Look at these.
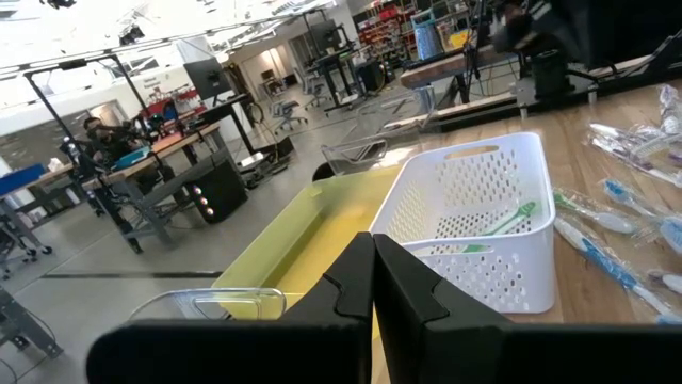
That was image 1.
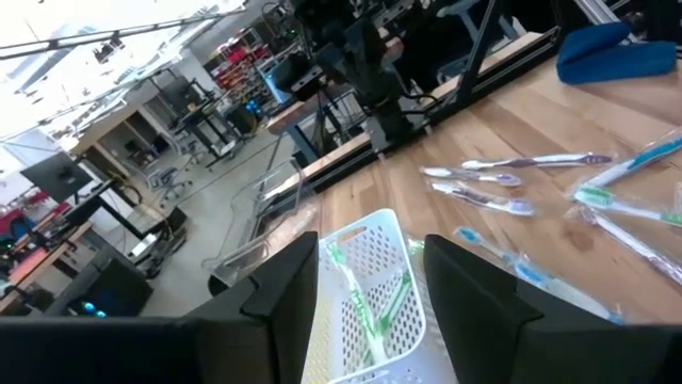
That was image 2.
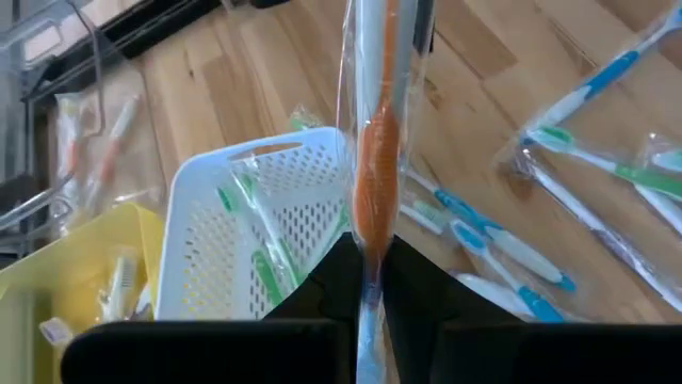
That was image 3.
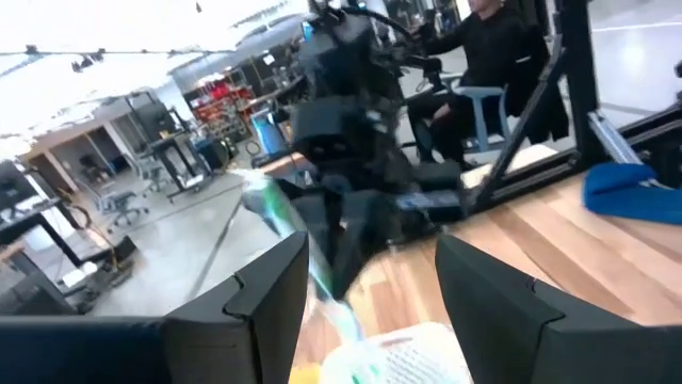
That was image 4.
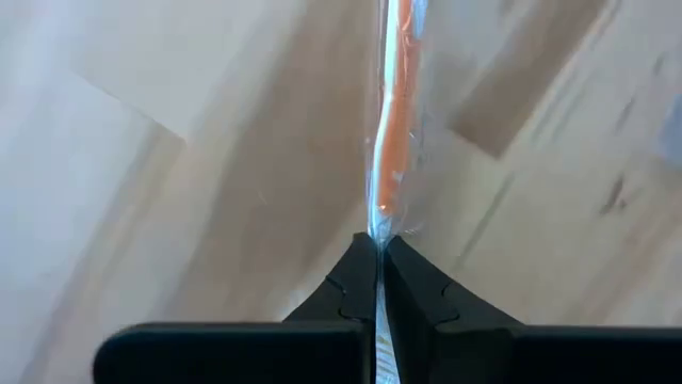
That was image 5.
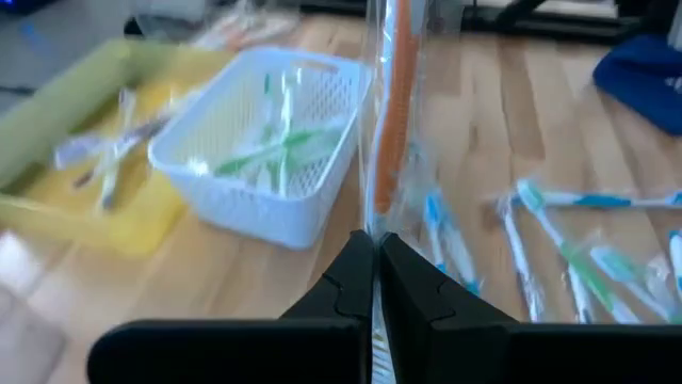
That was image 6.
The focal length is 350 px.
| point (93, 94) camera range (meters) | 0.41 |
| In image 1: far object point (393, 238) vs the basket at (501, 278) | point (393, 238) |
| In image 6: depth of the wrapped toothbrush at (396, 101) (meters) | 0.10 |
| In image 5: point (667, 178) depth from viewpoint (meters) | 0.11 |
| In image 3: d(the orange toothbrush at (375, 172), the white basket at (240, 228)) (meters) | 0.24 |
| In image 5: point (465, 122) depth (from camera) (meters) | 0.11 |
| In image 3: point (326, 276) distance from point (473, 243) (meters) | 0.22 |
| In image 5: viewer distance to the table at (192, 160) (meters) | 0.11 |
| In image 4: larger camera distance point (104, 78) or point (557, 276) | point (104, 78) |
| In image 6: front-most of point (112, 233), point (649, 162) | point (112, 233) |
